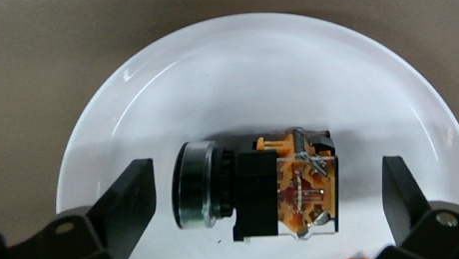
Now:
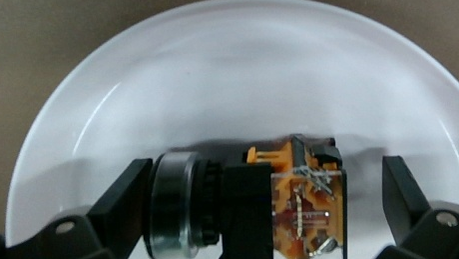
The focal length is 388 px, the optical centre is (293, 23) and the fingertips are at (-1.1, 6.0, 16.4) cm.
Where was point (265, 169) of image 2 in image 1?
[272, 155]
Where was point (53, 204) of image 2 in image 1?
[94, 178]
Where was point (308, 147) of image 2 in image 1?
[307, 138]
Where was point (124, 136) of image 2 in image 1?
[153, 126]
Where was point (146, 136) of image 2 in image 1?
[171, 126]
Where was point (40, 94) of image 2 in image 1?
[82, 91]
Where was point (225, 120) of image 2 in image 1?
[238, 114]
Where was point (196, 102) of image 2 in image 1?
[213, 98]
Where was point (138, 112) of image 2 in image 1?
[165, 106]
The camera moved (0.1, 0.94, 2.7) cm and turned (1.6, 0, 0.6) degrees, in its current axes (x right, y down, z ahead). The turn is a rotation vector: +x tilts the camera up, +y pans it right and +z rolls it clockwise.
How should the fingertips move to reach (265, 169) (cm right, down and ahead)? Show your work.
Same point in image 1: (272, 155)
Lens distortion: small
With the camera's turn undone = (272, 155) rotated by (-1.6, 0, -0.6) degrees = (273, 167)
Parallax in x = 273 − 265 = 8 px, too small to triangulate
Depth ≈ 12.9 cm
Right of the camera = (x − centre x) × depth ÷ focal length = (265 − 293) × 12.9 ÷ 388 = -0.9 cm
Down from the camera = (y − centre y) × depth ÷ focal length = (169 − 23) × 12.9 ÷ 388 = 4.9 cm
From the fingertips = (right, down, depth) − fingertips = (-0.9, 4.9, 12.9) − (-1.1, 6.0, 16.4) = (0.2, -1.1, -3.5) cm
Would the fingertips close on that exact spot? maybe
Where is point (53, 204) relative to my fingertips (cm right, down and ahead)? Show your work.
Same point in image 1: (94, 178)
Lens distortion: small
With the camera's turn undone = (94, 178) rotated by (-1.6, 0, -0.6) degrees = (93, 193)
Parallax in x = 93 − 53 = 40 px
Pixels from centre = 93 − 293 = -200 px
Depth = (focal length × move right − pixels from centre × move ahead) ÷ parallax = (388 × 0.1 − (-200) × 2.7) ÷ 40 = (38.8 − (-540)) ÷ 40 = 578.8 ÷ 40 = 14.5 cm
Right of the camera ≈ -9.1 cm
Down from the camera ≈ 6.9 cm
From the fingertips = (right, down, depth) − fingertips = (-9.1, 6.9, 14.5) − (-1.1, 6.0, 16.4) = (-8.0, 0.9, -1.9) cm
Would the fingertips close on that exact spot? no
